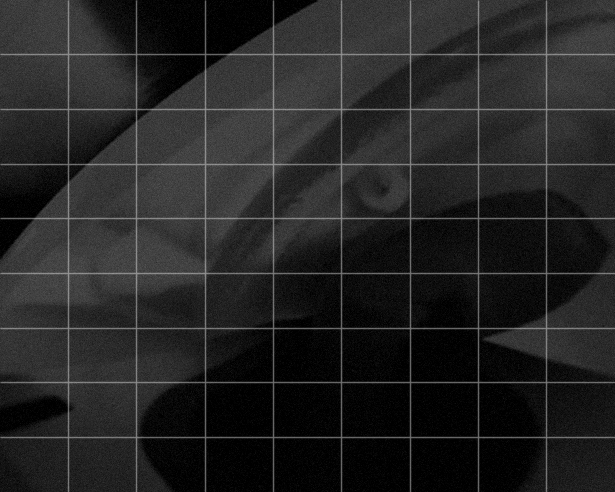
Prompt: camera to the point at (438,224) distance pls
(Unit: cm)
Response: 10 cm.

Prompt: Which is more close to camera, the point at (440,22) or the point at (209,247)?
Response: The point at (440,22).

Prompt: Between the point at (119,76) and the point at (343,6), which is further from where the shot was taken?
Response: The point at (119,76).

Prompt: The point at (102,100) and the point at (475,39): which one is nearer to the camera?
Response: The point at (475,39).

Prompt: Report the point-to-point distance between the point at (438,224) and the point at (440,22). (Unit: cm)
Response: 8 cm.

